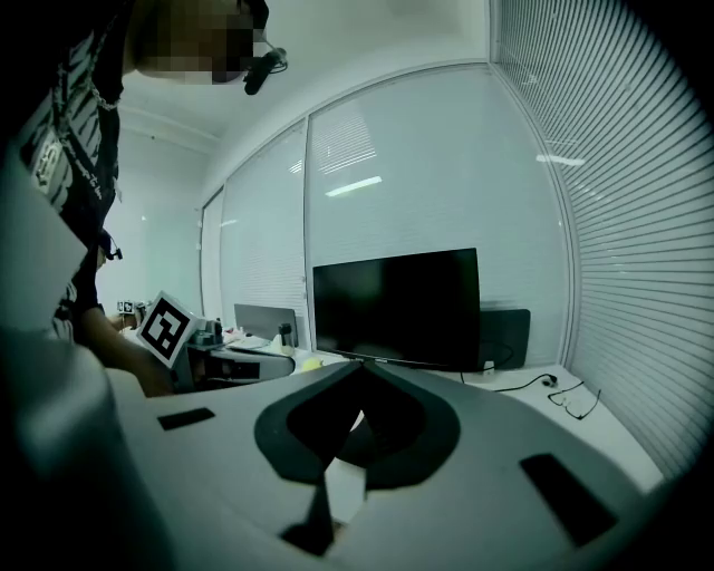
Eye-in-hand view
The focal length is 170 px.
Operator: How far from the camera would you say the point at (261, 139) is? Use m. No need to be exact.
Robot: approx. 1.19 metres
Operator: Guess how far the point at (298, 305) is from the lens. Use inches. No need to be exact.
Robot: approx. 38 inches
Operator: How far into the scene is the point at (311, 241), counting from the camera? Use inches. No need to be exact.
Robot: approx. 36 inches
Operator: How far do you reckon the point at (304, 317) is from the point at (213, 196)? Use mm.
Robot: approx. 2273 millimetres
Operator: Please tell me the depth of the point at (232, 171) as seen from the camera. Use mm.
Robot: approx. 1377 millimetres
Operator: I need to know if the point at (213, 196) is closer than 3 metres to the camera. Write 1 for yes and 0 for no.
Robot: 1
